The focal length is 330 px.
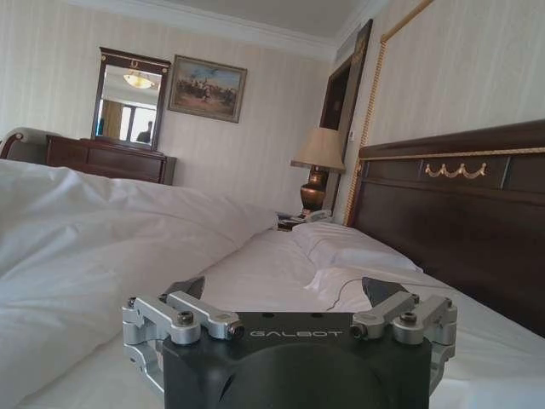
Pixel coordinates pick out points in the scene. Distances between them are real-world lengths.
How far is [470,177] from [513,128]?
8.24 inches

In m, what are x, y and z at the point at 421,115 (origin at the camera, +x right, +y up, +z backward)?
(0.749, 0.447, -1.622)

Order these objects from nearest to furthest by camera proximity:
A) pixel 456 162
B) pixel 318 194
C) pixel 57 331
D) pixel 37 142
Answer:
1. pixel 57 331
2. pixel 456 162
3. pixel 318 194
4. pixel 37 142

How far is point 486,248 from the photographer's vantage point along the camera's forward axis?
40.08 inches

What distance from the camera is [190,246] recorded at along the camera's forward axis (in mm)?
933

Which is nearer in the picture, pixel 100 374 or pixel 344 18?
pixel 100 374

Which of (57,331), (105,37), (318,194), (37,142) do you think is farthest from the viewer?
(105,37)

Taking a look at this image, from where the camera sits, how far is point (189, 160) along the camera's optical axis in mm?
3803

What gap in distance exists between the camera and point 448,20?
1533 millimetres

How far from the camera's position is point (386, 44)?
2.254m

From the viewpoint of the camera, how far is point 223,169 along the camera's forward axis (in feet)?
12.614

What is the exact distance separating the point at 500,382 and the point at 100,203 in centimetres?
85.5

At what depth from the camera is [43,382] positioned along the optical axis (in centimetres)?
44.9

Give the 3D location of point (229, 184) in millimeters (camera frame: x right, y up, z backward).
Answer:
(-446, 258, -3871)

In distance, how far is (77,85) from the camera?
3.604m

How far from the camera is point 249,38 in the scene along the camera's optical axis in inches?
145.29

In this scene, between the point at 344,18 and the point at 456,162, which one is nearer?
the point at 456,162

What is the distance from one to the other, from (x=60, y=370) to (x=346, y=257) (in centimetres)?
102.0

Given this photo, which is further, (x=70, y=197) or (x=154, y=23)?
(x=154, y=23)

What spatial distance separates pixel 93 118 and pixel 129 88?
516mm

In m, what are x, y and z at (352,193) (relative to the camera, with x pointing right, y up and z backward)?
(0.578, 0.089, -2.293)

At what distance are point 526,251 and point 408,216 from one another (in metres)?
0.633

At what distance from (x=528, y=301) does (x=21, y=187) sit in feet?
3.940
